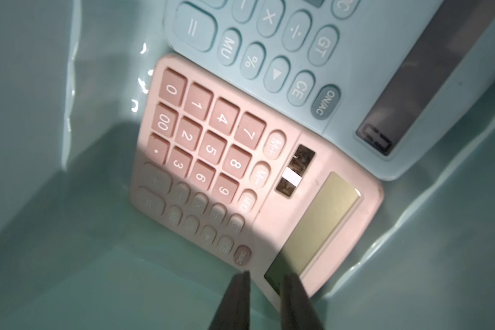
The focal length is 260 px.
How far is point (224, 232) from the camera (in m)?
0.180
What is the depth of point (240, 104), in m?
0.139
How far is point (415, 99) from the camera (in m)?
0.116
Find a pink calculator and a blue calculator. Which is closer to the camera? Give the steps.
Pink calculator: at (239, 179), depth ≈ 15.6 cm
Blue calculator: at (364, 20), depth ≈ 11.1 cm
Comparison: 11.1 < 15.6
Answer: blue calculator
